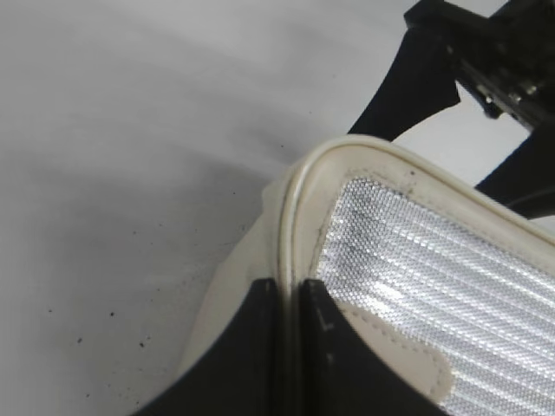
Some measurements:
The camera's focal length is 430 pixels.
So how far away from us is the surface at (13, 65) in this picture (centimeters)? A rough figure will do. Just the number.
26

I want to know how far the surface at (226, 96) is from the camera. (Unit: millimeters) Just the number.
297

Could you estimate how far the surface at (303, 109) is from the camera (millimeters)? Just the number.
311

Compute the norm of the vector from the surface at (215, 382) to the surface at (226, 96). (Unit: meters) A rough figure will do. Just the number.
0.25

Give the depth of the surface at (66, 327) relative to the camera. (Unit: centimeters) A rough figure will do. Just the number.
23

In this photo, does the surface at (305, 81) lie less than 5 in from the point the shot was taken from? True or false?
false

